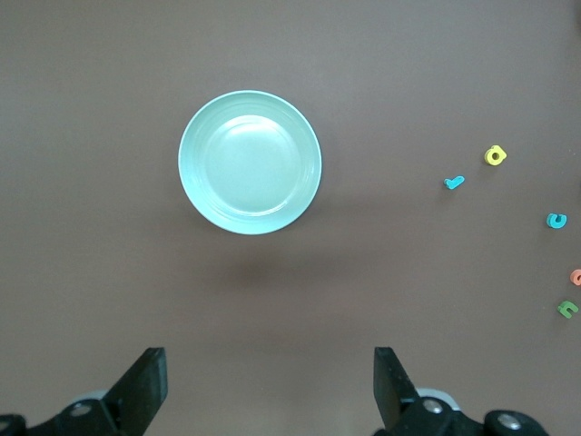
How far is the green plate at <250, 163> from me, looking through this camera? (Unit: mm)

approximately 503 mm

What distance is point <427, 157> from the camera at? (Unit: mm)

approximately 510 mm

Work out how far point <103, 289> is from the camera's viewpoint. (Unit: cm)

approximately 54.9 cm

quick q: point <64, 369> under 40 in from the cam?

yes

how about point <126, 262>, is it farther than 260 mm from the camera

yes

